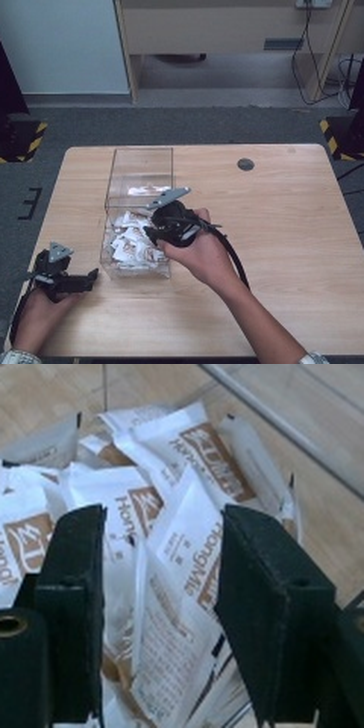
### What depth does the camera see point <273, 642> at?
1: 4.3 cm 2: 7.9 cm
2

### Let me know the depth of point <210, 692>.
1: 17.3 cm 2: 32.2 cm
1

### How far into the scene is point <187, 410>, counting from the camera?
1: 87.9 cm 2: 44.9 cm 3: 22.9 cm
3

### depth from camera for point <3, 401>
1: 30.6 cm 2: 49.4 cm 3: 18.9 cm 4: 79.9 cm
3

